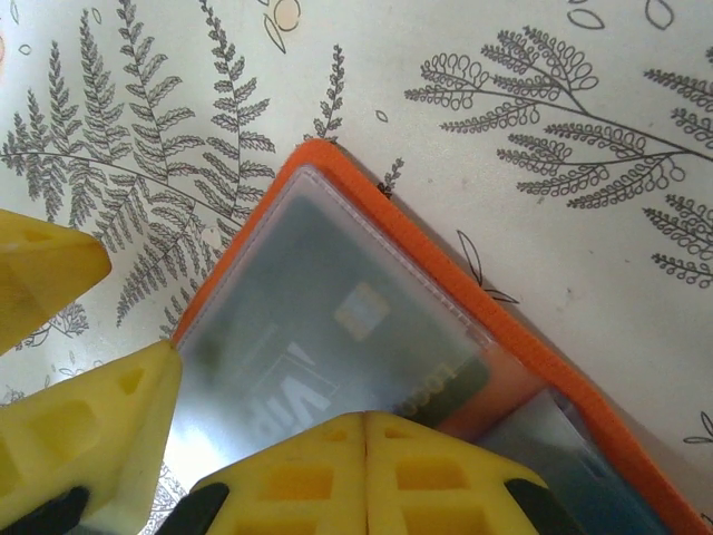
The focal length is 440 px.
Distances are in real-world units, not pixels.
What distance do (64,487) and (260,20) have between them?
0.102m

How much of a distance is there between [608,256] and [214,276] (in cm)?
9.2

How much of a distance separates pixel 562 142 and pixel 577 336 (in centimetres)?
3.6

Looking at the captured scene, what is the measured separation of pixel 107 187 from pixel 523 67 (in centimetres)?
12.3

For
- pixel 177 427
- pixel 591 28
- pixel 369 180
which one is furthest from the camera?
pixel 177 427

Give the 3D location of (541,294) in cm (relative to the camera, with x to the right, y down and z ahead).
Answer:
(3.5, 0.5, 8.2)

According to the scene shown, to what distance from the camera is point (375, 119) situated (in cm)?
9.2

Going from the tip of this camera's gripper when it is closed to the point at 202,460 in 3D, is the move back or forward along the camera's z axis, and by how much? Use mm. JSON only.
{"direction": "forward", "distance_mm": 32}

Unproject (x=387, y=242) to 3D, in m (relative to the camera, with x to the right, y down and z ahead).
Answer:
(0.006, -0.005, 0.089)

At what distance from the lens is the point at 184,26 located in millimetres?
111

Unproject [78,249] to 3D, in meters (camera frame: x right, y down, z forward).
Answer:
(-0.072, -0.005, 0.110)

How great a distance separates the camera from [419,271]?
86mm

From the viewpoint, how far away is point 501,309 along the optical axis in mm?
83

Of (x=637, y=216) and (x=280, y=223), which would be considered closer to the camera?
(x=637, y=216)

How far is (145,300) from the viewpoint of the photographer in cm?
13.5

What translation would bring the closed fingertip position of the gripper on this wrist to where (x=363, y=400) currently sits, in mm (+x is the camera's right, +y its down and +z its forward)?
(0, -6, 2)

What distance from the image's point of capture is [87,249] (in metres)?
0.112

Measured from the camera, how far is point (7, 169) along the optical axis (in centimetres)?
16.0

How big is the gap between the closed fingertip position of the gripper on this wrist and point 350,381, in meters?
0.011

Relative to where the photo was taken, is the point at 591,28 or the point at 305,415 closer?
the point at 591,28

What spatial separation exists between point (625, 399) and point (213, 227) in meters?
0.102

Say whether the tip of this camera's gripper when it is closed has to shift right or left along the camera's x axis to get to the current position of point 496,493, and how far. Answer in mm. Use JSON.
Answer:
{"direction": "right", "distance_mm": 18}

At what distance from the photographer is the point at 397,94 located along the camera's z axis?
0.089 m

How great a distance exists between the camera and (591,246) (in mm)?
77

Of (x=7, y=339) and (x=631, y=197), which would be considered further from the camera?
(x=7, y=339)

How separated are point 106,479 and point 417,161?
3.23 inches

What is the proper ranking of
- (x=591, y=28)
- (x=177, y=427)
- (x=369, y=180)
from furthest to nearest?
(x=177, y=427) > (x=369, y=180) > (x=591, y=28)
